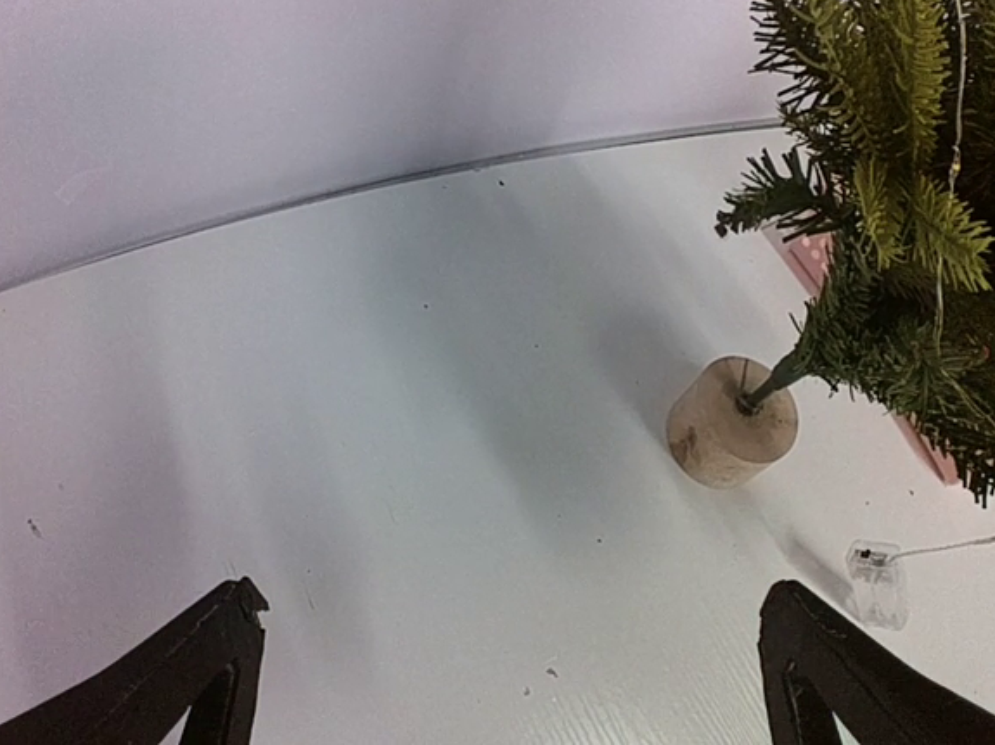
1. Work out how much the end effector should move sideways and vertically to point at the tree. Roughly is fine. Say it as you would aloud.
Right ten centimetres, up nine centimetres.
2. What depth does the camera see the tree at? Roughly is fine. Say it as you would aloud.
Eleven centimetres.
